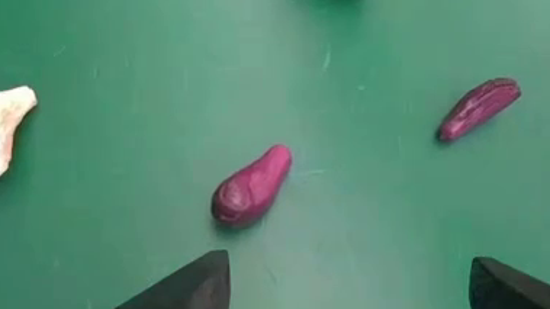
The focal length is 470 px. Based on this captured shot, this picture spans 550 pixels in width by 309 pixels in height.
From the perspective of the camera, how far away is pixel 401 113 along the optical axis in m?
0.288

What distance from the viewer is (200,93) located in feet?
0.920

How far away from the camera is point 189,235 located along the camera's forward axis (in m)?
0.242

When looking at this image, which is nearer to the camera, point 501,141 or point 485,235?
point 485,235

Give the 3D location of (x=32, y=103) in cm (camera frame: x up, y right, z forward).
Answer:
(2.6, -12.8, 26.2)

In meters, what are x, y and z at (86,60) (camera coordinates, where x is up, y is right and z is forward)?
(0.053, -0.107, 0.283)

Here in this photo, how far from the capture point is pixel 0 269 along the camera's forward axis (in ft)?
0.744

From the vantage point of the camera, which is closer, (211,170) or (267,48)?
(211,170)

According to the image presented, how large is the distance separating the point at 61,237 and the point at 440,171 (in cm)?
20.8

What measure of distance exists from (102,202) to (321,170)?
0.384 ft

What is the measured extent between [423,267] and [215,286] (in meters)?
0.184

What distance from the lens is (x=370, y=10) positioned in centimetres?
32.2

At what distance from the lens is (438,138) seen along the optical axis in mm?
283

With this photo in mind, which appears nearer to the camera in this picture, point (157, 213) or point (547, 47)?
point (157, 213)

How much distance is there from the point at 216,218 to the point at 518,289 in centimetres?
16.9

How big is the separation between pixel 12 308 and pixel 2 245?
0.102 ft

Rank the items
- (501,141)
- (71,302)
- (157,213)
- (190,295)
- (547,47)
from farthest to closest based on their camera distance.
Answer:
(547,47) → (501,141) → (157,213) → (71,302) → (190,295)

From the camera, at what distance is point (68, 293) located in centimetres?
22.5

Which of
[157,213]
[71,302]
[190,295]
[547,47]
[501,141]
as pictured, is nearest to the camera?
[190,295]

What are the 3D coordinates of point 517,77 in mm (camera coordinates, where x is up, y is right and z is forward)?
(52, 165, 311)

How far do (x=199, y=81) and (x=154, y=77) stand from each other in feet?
0.084

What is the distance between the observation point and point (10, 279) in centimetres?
22.5

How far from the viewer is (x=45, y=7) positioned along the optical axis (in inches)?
11.67
